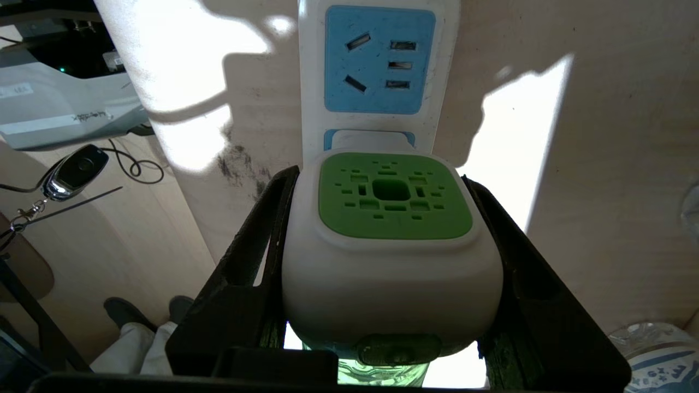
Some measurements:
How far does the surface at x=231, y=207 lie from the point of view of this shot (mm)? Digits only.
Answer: 211
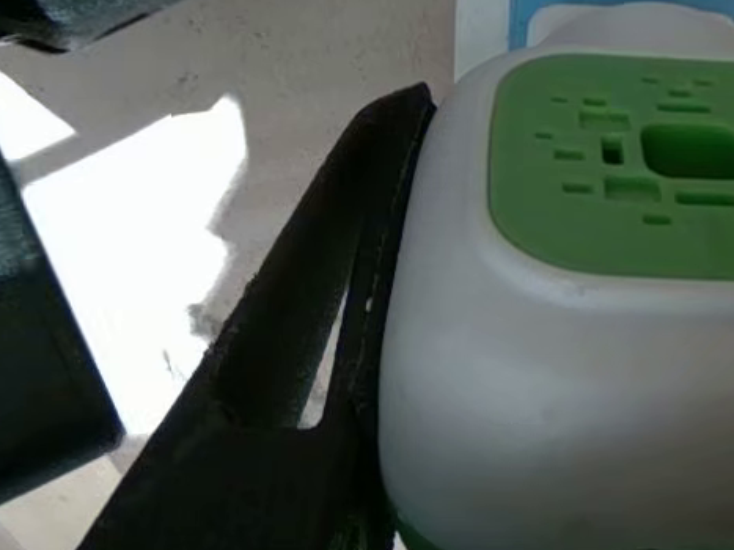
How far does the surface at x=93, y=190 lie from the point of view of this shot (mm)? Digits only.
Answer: 220
